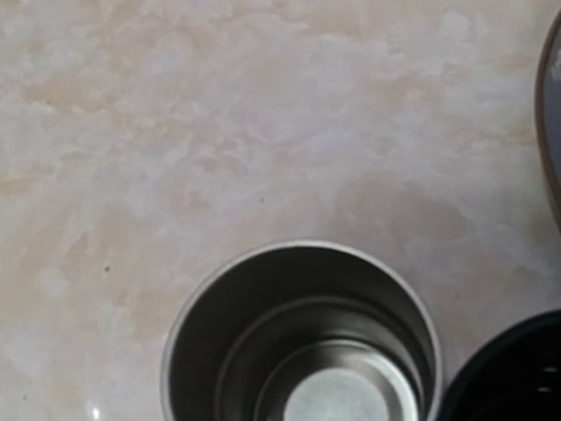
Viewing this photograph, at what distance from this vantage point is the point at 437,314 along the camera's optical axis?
281mm

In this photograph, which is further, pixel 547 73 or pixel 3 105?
pixel 3 105

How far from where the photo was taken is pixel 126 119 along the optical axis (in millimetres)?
339

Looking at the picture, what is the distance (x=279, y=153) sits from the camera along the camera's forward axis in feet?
1.047

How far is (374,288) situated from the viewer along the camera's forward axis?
223 mm

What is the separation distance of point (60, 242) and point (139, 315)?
0.172 ft

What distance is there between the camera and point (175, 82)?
34.3cm

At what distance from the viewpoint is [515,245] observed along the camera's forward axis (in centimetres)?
28.7

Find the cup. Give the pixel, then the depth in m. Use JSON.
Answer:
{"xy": [301, 378], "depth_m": 0.277}

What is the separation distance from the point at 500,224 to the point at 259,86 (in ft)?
0.411

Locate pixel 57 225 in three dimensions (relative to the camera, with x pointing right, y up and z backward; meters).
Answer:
(-0.100, -0.007, -0.321)

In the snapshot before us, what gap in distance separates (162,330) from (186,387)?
0.086 metres

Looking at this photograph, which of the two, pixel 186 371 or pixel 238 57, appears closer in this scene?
pixel 186 371

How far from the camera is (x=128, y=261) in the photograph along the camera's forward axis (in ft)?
1.013

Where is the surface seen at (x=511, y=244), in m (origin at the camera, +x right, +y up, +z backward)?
(0.093, -0.014, -0.287)

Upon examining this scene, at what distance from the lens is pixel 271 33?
34.7 cm

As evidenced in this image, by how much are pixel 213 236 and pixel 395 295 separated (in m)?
0.114

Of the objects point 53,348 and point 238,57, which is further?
point 238,57
